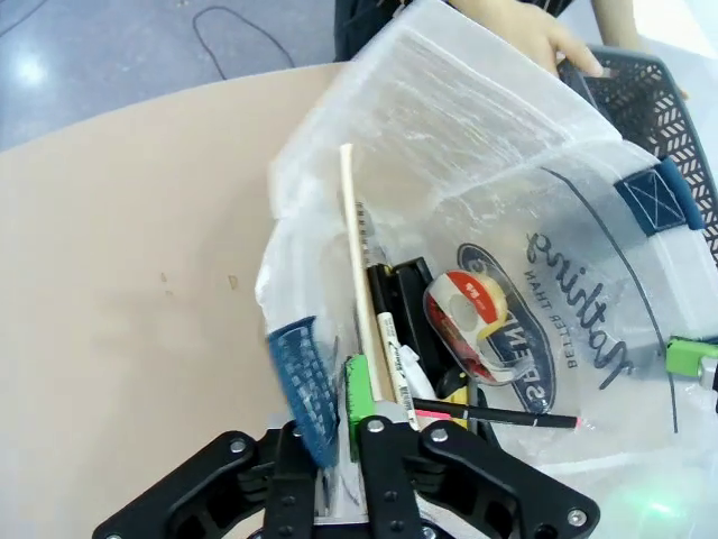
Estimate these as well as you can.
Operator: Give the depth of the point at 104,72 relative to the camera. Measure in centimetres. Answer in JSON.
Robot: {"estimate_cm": 112}
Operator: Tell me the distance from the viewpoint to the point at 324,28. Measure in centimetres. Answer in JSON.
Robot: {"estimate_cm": 135}
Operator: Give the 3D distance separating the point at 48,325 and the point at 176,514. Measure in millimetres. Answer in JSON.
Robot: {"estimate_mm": 305}
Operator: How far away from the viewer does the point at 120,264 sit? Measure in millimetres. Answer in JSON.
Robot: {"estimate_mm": 298}
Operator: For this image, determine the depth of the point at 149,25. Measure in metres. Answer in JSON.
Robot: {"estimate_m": 1.17}
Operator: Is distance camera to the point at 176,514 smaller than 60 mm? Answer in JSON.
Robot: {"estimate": false}
